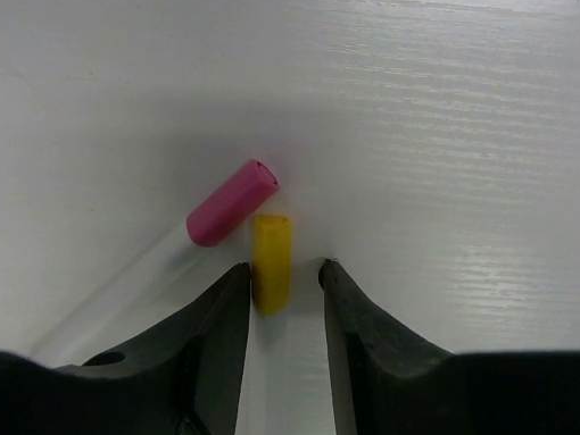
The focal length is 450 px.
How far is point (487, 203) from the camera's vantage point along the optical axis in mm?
137

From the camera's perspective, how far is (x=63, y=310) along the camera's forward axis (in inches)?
6.30

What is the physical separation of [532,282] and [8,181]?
0.568 feet

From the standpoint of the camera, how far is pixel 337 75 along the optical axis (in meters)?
0.13

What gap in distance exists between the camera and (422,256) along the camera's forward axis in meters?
0.14

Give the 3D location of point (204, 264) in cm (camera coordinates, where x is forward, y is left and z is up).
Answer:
(15.0, 2.8, -1.5)

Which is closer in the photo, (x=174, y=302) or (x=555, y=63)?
(x=555, y=63)

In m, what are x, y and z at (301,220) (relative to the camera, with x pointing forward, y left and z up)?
(0.143, -0.004, -0.001)

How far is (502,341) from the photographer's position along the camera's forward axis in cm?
15.1

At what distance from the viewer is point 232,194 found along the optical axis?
137 mm

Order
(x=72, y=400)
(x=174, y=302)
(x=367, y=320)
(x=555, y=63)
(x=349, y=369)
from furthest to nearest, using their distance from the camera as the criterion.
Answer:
1. (x=174, y=302)
2. (x=555, y=63)
3. (x=367, y=320)
4. (x=349, y=369)
5. (x=72, y=400)

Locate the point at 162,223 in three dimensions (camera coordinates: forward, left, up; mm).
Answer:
(147, 41, -2)

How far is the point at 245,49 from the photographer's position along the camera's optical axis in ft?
0.42

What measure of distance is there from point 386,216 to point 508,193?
0.124 feet

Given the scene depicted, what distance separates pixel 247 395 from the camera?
16.5 cm

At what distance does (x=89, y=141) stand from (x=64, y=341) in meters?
0.07

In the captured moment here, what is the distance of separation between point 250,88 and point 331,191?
0.04m

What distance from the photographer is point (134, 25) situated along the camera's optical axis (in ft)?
0.42

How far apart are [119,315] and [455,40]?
13.9cm

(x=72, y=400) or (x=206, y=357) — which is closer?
(x=72, y=400)

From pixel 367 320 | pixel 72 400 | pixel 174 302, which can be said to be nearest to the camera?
pixel 72 400
